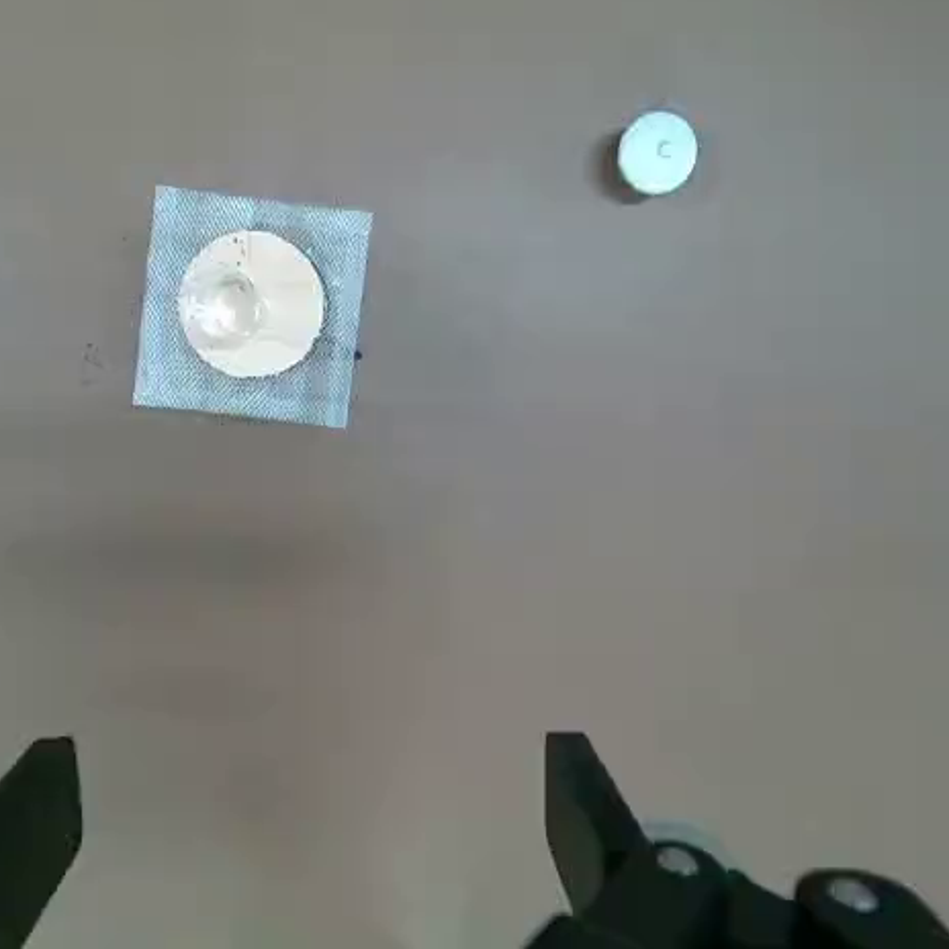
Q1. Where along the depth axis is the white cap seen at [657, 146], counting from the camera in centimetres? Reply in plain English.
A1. About 52.1 centimetres from the camera.

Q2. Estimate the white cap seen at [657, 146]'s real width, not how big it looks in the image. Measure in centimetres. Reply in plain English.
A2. My estimate is 5.0 centimetres.

